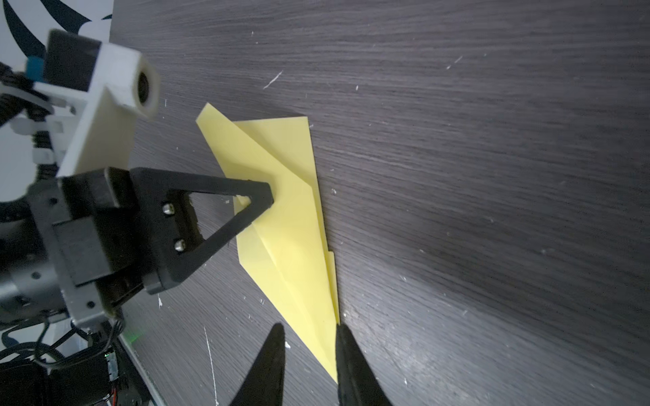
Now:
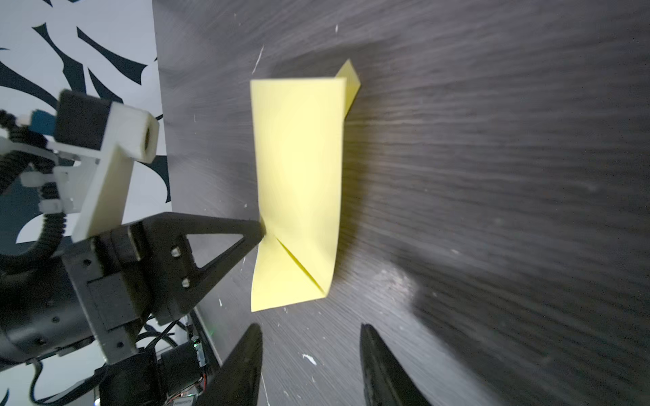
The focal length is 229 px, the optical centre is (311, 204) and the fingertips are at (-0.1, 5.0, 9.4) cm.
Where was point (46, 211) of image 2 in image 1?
[38, 161]
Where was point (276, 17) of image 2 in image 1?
[301, 56]
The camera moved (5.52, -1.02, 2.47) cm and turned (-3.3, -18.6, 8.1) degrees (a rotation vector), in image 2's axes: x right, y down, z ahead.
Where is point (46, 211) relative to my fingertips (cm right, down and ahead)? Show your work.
In image 1: (38, 161)
Lens distortion: small
With the camera's turn undone = (38, 161) rotated by (3.3, 18.6, -8.1) degrees = (167, 185)
Disparity in x = 167 - 46 = 121 px
Pixels from centre = 167 - 311 = -144 px
Depth = (focal length * move right - pixels from centre * move ahead) / disparity = (229 * 5.52 - (-144) * 2.47) / 121 = (1264.08 - (-355.68)) / 121 = 1619.76 / 121 = 13.4 cm
Right of the camera = (x - centre x) * depth / focal length = (46 - 311) * 13.4 / 229 = -15.5 cm
Down from the camera = (y - centre y) * depth / focal length = (211 - 204) * 13.4 / 229 = 0.4 cm
From the fingertips = (right, down, depth) - fingertips = (-15.5, 0.4, 13.4) - (-0.1, 5.0, 9.4) = (-15.4, -4.6, 4.0) cm
Would closing now pinch that exact spot? no
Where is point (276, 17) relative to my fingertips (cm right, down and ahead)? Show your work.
In image 1: (301, 56)
Lens distortion: small
With the camera's turn undone = (301, 56) rotated by (3.3, 18.6, -8.1) degrees = (354, 30)
Disparity in x = 354 - 276 = 78 px
Pixels from centre = 354 - 311 = 43 px
Depth = (focal length * move right - pixels from centre * move ahead) / disparity = (229 * 5.52 - 43 * 2.47) / 78 = (1264.08 - 106.21) / 78 = 1157.87 / 78 = 14.8 cm
Right of the camera ≈ -2.2 cm
Down from the camera ≈ -11.4 cm
From the fingertips = (right, down, depth) - fingertips = (-2.2, -11.4, 14.8) - (-0.1, 5.0, 9.4) = (-2.1, -16.4, 5.4) cm
Would closing now pinch that exact spot? no
